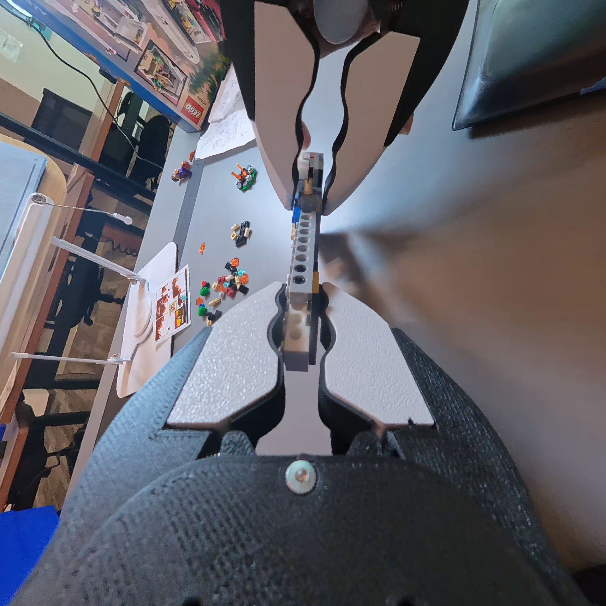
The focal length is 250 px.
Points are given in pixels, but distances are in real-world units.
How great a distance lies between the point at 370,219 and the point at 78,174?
6.401 ft

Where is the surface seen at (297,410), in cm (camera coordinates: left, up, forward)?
(0.4, -8.4, 19.9)

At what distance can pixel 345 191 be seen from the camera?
0.499ft

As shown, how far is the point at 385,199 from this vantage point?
196mm

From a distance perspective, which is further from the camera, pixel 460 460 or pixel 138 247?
pixel 138 247

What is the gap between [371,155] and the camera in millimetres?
136

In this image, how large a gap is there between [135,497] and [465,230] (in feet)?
0.62

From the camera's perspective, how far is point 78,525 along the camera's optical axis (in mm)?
46

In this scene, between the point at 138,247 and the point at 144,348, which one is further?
the point at 138,247

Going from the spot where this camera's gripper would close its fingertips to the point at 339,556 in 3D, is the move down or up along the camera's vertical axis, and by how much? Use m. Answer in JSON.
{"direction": "down", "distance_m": 0.049}

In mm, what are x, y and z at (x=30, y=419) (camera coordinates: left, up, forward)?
(1372, -587, 1280)

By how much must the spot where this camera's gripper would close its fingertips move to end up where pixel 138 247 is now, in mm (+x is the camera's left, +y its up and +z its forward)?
(1014, 330, 1422)

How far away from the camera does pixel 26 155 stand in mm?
292

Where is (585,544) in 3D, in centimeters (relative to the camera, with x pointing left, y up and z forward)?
(-11.3, -9.7, 10.1)

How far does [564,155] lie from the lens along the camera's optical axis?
136mm

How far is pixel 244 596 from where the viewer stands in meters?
0.04

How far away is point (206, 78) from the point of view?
44.4 cm

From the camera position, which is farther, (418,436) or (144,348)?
(144,348)

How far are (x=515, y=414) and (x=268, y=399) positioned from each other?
12.8 cm

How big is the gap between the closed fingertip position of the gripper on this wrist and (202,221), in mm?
302

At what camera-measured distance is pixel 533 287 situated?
13.1 cm

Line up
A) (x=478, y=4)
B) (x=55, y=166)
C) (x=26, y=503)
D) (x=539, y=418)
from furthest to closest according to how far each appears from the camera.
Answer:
(x=26, y=503), (x=55, y=166), (x=478, y=4), (x=539, y=418)

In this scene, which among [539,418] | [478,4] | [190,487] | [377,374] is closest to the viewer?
[190,487]

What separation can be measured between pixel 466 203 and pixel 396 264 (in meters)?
0.06

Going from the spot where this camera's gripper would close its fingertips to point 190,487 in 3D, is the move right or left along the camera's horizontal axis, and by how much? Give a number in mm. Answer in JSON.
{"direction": "left", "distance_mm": 21}

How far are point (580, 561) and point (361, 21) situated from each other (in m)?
0.25

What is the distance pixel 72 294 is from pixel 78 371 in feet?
7.76
